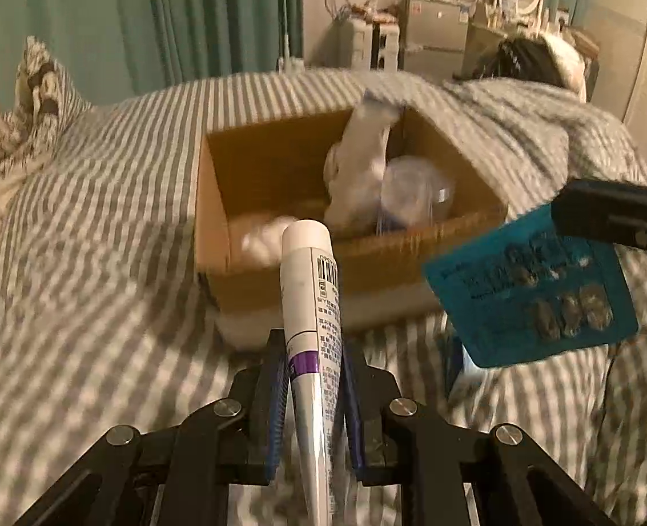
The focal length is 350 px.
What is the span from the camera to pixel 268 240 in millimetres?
288

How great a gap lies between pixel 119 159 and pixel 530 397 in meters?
0.555

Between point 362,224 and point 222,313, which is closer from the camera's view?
point 222,313

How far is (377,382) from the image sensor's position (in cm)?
9.2

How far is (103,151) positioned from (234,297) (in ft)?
1.362

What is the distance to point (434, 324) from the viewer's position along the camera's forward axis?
0.290 metres

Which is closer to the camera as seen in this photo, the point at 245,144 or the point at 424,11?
the point at 245,144

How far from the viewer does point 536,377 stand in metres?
0.225

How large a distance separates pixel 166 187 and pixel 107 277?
169 millimetres

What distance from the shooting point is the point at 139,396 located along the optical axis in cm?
17.3

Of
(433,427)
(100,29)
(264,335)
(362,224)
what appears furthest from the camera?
(100,29)

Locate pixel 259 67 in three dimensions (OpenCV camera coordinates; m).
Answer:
(-0.408, -1.266, 2.007)

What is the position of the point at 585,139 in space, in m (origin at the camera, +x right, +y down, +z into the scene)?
(0.451, -0.206, 0.453)

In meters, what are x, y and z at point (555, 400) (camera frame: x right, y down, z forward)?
(0.174, 0.104, 0.207)

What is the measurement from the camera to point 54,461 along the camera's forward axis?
108 mm

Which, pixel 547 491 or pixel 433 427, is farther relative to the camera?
pixel 433 427

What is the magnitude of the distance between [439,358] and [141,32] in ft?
6.693

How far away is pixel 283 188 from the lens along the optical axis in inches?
14.61

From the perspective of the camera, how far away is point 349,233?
1.067 ft

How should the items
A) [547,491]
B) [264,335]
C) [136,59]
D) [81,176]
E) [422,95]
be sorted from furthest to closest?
1. [136,59]
2. [422,95]
3. [81,176]
4. [264,335]
5. [547,491]

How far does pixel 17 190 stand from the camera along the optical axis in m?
0.338

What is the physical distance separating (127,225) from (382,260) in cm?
28.6

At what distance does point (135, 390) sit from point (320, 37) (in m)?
2.263
